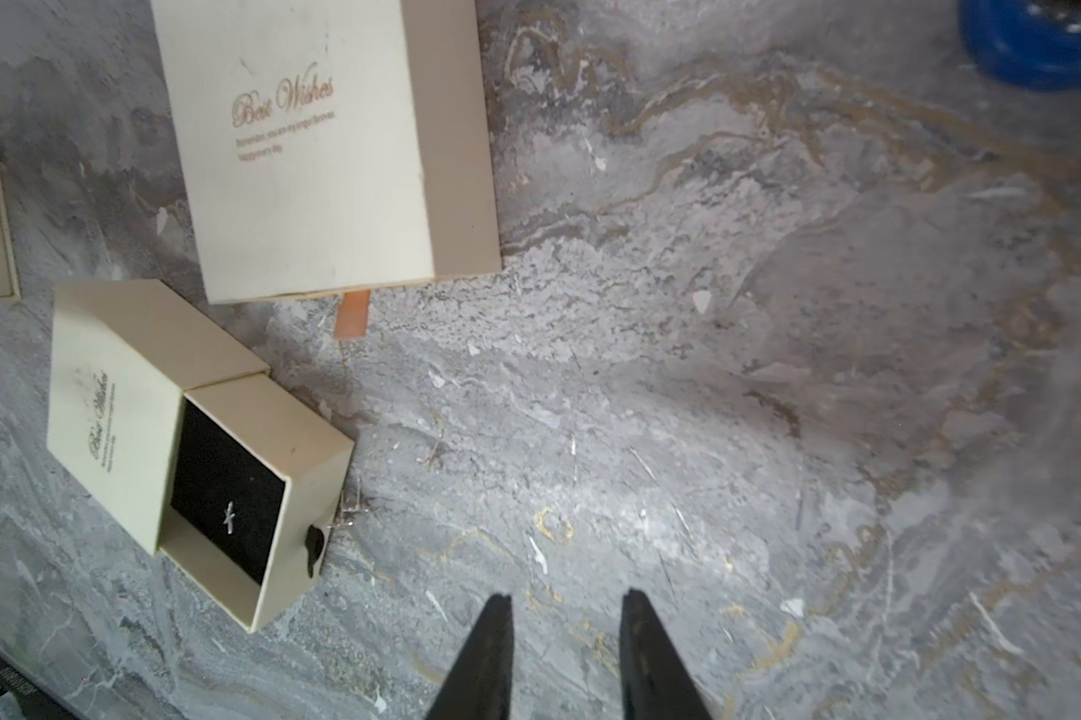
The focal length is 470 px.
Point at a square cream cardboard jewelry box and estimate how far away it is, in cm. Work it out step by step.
Position in the image: (222, 472)
Opposite edges: (52, 336), (324, 549)
Apparent size = √((324 − 52)² + (549 − 336)²) = 345 px
Actual size ≈ 14.8 cm
Distance from the camera = focal length × actual size / apparent size = 470 × 14.8 / 345 = 20.2 cm
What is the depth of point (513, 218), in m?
0.151
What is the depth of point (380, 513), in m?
0.195
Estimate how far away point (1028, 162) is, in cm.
10.3
